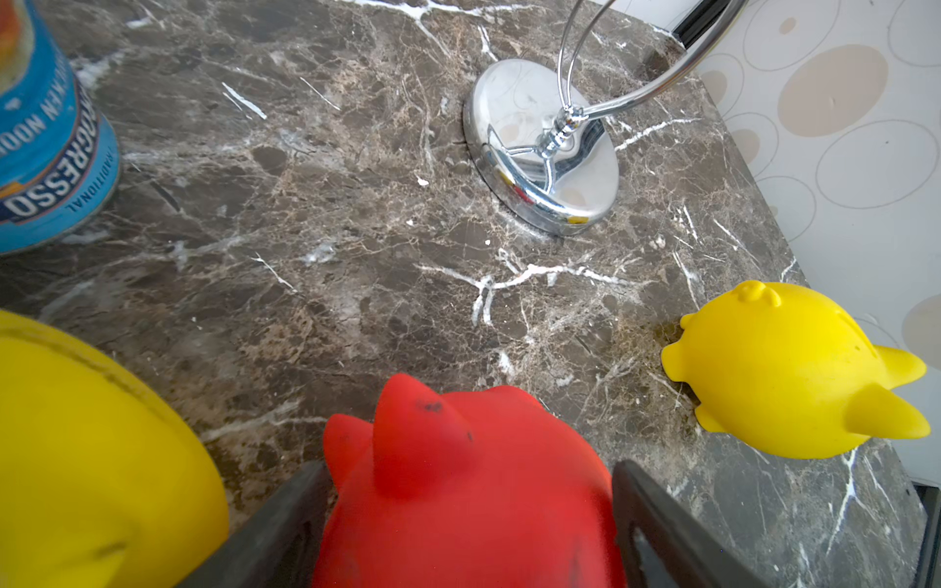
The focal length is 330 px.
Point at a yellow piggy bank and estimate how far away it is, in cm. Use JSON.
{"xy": [789, 376], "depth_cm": 19.7}
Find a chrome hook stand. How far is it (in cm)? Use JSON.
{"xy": [540, 148], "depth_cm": 24.8}
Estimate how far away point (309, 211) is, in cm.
17.7
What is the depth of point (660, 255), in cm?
31.6
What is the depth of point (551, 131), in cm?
25.7
